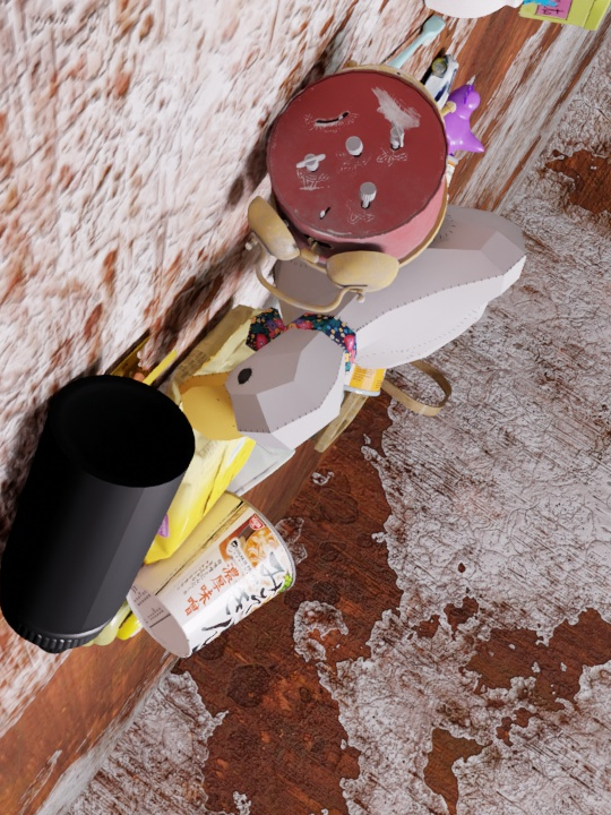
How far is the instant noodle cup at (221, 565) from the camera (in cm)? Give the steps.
Edge pixels: (149, 636), (272, 524)
Real span across the view ~ 15.5 cm
Apparent span = sqrt((272 - 149)**2 + (636 - 524)**2) = 166 px
Focal length ~ 1040 px
Depth = focal length * real span / apparent span = 1040 * 15.5 / 166 = 97.1 cm
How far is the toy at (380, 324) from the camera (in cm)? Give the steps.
Edge pixels: (218, 379), (519, 275)
Real span across the view ~ 23.0 cm
Apparent span = sqrt((519 - 218)**2 + (379 - 275)**2) = 318 px
Depth = focal length * real span / apparent span = 1040 * 23.0 / 318 = 75.2 cm
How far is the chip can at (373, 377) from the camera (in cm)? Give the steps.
Edge pixels: (449, 154), (362, 394)
Real span across the view ~ 22.6 cm
Apparent span = sqrt((449 - 362)**2 + (394 - 154)**2) = 255 px
Depth = focal length * real span / apparent span = 1040 * 22.6 / 255 = 92.2 cm
